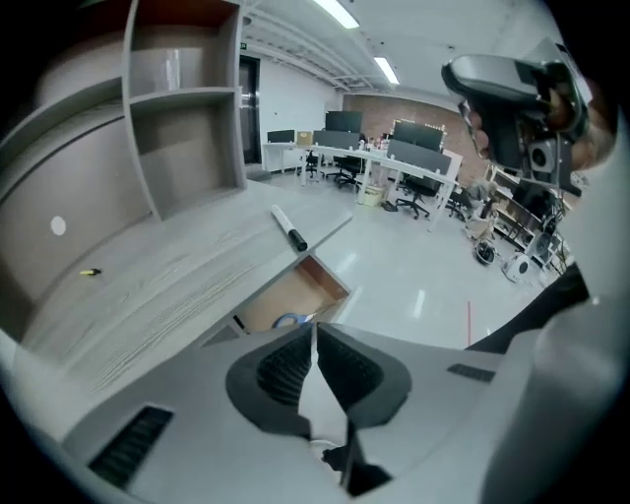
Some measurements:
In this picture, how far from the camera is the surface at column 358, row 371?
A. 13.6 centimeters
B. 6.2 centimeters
B
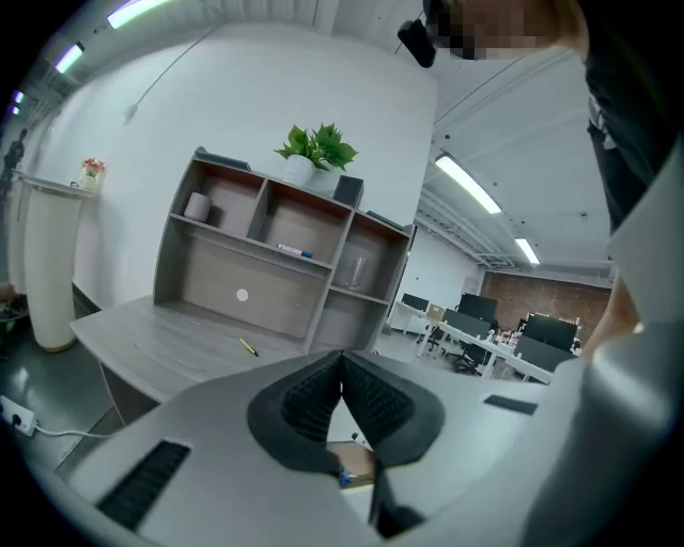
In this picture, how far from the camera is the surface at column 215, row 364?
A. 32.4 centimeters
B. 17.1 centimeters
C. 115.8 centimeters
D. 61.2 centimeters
A
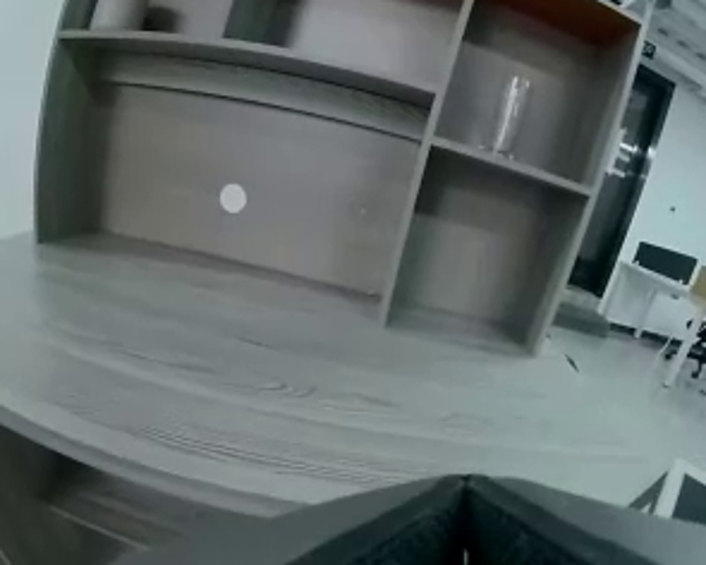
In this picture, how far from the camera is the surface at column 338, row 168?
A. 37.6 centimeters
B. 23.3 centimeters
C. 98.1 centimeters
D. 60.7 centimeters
D
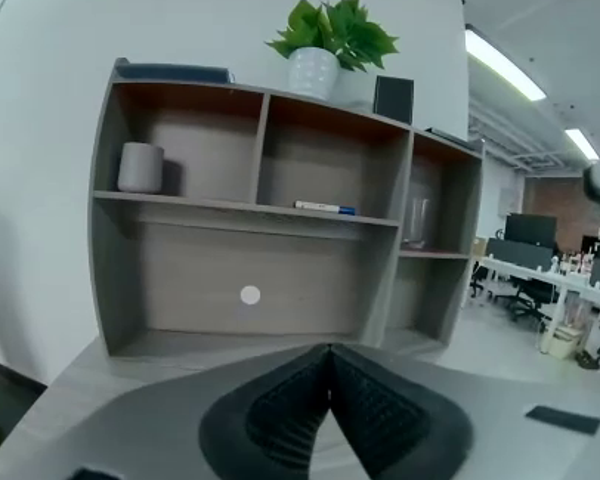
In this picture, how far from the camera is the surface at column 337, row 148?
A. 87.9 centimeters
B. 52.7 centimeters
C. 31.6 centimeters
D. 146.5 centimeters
B
